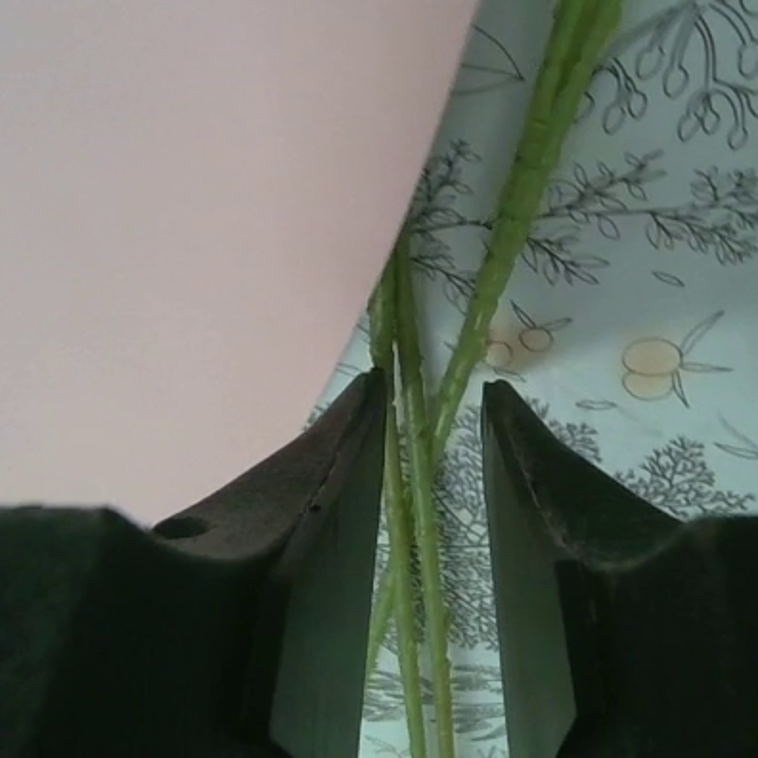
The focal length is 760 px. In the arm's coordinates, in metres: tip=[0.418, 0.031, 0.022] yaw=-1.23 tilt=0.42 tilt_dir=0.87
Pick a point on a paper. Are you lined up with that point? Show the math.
Paper: at (140, 73)
Where the gripper would land: (439, 372)
Gap right in the image ≈ -0.053 m
Gap up in the image ≈ 0.059 m
Image right, in the arm's axes = (cos(yaw), sin(yaw)) = (cos(-1.23), sin(-1.23)) = (0.334, -0.942)
Image up, in the arm's axes = (-sin(yaw), cos(yaw)) = (0.942, 0.334)
Move = gap right * image right + gap up * image up = -0.053 * (0.334, -0.942) + 0.059 * (0.942, 0.334) = (0.038, 0.070) m
New position = tip + move = (0.418, 0.031) + (0.038, 0.070) = (0.456, 0.101) m
Distance to move = sqrt(0.038^2 + 0.070^2) = 0.080 m
Lined up (within 0.02 m)? 0.080 >= 0.02, so no
